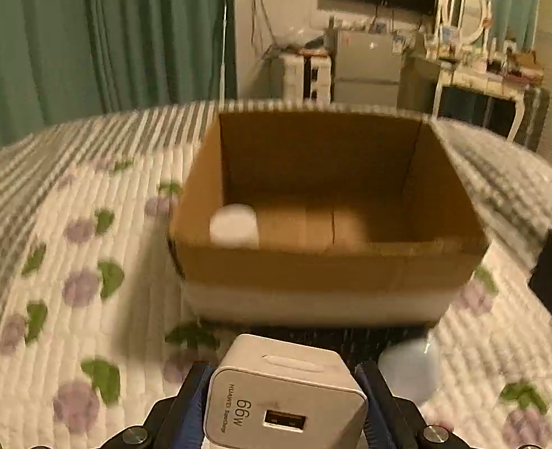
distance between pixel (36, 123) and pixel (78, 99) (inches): 21.0
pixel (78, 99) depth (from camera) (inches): 67.2
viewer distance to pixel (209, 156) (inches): 12.1
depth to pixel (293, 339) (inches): 10.3
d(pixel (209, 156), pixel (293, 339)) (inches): 6.9
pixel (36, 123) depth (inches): 49.4
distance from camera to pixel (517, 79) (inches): 68.3
